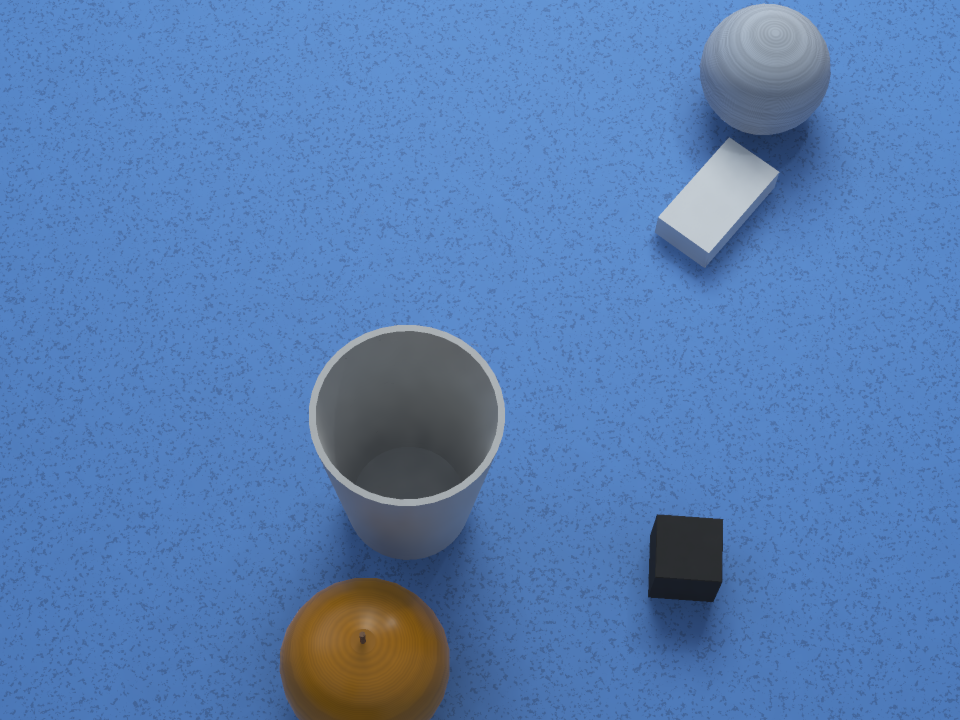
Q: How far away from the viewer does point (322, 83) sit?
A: The estimated depth of point (322, 83) from the camera is 103.7 cm.
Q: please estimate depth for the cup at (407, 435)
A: The cup at (407, 435) lies at roughly 93.9 cm from the camera.
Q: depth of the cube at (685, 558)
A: The photo places the cube at (685, 558) at a depth of 90.1 cm.
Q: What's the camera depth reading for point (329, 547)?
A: From where the picture was taken, point (329, 547) is about 93.1 cm away.
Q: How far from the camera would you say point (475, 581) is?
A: In camera coordinates, point (475, 581) has a depth of 92.6 cm.
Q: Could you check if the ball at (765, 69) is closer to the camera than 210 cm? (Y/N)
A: Y
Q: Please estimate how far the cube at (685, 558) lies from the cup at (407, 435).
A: The distance separating the cube at (685, 558) and the cup at (407, 435) is roughly 14.5 cm.
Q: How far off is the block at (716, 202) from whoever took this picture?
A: The estimated depth of the block at (716, 202) from the camera is 99.5 cm.
